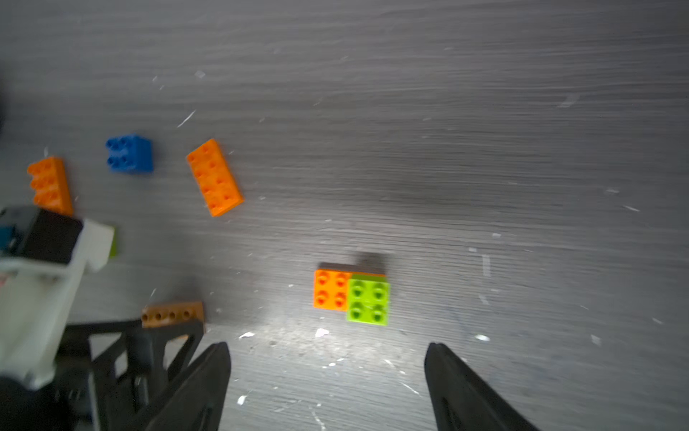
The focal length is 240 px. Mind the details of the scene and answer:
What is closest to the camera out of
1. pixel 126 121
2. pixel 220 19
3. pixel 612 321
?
pixel 612 321

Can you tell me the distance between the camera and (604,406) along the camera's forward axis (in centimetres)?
18.3

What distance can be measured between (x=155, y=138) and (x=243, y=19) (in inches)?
5.76

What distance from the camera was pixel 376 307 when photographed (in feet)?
0.609

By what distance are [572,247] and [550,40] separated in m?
0.151

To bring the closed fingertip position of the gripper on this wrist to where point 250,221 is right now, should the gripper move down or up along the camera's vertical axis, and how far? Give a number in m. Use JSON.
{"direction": "up", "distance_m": 0.046}

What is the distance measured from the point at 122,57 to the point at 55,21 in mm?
109

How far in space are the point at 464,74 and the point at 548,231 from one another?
0.447 ft

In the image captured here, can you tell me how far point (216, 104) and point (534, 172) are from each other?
292 mm

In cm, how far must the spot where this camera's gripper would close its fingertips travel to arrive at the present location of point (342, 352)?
14.2

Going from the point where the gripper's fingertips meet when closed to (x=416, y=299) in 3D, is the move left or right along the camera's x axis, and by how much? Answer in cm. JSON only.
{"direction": "right", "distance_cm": 7.0}

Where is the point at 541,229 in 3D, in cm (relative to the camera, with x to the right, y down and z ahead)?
(16.4, 1.0, 19.0)

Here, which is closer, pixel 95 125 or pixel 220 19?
pixel 220 19

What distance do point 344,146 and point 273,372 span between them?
0.697 ft

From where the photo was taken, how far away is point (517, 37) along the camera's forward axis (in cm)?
19.3

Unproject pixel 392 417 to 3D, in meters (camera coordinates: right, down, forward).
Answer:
(0.051, 0.165, 0.213)

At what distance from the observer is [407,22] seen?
0.209 metres

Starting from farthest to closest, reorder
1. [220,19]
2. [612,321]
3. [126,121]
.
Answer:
1. [126,121]
2. [220,19]
3. [612,321]

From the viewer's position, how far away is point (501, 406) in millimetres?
64

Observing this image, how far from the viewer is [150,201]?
0.851 ft

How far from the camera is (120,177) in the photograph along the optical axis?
267 mm

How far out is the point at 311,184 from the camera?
22.6 cm

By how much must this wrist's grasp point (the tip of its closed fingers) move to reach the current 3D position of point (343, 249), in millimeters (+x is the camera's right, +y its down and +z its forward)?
(7, -23, 125)

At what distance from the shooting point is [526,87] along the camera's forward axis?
192 mm

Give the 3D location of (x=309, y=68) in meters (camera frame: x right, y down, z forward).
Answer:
(-0.023, -0.129, 0.226)

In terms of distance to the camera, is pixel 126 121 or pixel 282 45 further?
pixel 126 121

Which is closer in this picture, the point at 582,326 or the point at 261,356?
the point at 582,326
